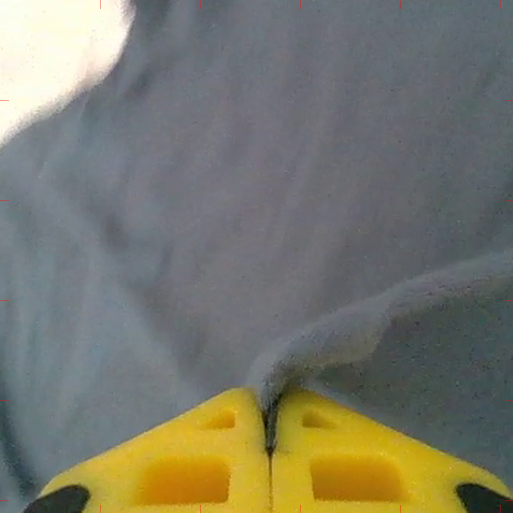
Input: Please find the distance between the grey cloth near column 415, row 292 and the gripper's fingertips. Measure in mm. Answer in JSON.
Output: {"answer_mm": 142}
